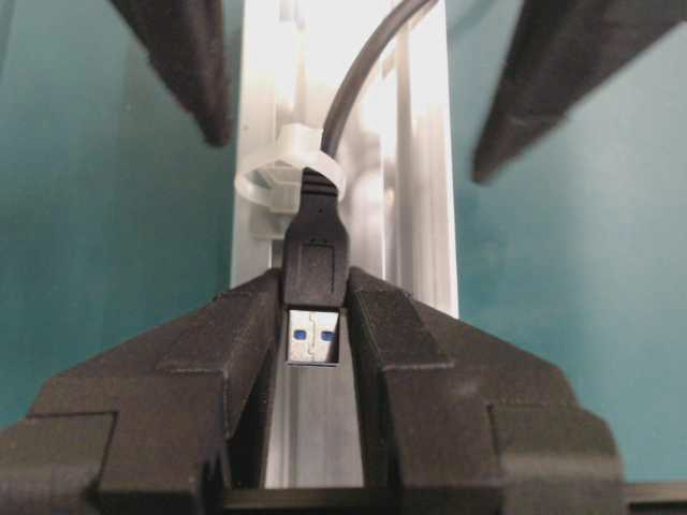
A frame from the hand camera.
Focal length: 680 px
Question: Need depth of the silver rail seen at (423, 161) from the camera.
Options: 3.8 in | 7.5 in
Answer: 7.5 in

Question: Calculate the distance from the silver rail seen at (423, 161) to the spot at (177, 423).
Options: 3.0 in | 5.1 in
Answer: 5.1 in

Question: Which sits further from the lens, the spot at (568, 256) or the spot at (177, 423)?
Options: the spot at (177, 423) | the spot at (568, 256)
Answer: the spot at (568, 256)

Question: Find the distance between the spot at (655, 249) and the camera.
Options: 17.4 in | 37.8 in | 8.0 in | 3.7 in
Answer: 8.0 in

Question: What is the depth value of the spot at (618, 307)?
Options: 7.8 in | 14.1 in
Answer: 7.8 in

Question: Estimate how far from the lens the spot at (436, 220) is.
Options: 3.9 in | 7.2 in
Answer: 7.2 in

